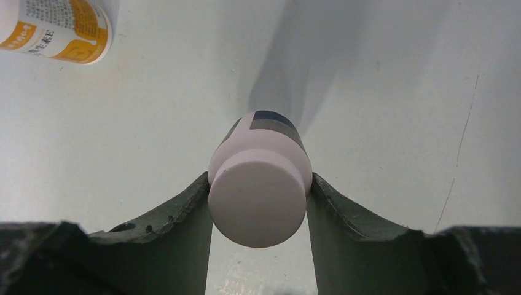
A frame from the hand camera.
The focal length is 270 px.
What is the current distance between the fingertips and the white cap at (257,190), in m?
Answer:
It's 0.044 meters.
